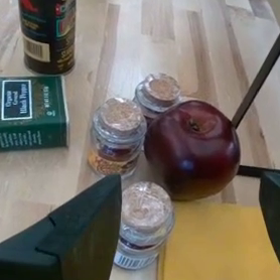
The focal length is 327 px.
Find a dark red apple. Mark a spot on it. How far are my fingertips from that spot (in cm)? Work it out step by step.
Where the fingertips would meet: at (191, 190), depth ≈ 10.9 cm
Dark red apple: at (191, 150), depth ≈ 21.2 cm
Forward = object depth − fingertip depth = 21.2 − 10.9 = 10.3 cm
Right of the fingertips ≈ 1.0 cm
Down from the fingertips ≈ -0.8 cm
Total distance = √(forward² + right² + down²) = √(10.3² + 1.0² + (-0.8)²) = 10.4 cm
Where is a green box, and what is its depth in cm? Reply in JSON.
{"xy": [8, 114], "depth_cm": 24.0}
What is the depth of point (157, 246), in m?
0.20
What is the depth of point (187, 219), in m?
0.25
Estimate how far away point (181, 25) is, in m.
0.43
